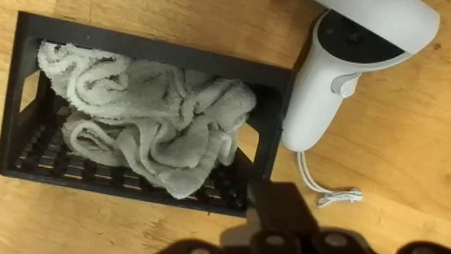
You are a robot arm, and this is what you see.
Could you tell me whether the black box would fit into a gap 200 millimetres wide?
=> Yes
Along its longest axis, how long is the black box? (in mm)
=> 132 millimetres
